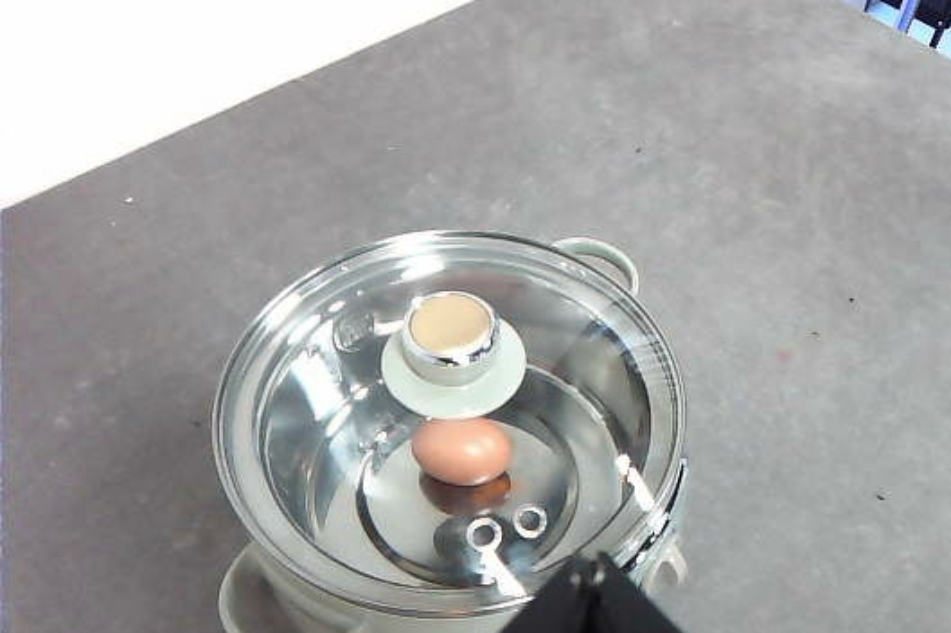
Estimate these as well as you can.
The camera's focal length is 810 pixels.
With fingers that open to 0.41 m, is the lid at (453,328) too wide for the gripper to close around it?
A: Yes
B: No
B

If the egg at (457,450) were slid to the lid, which way would it move in the image, down or up?
A: up
B: down
A

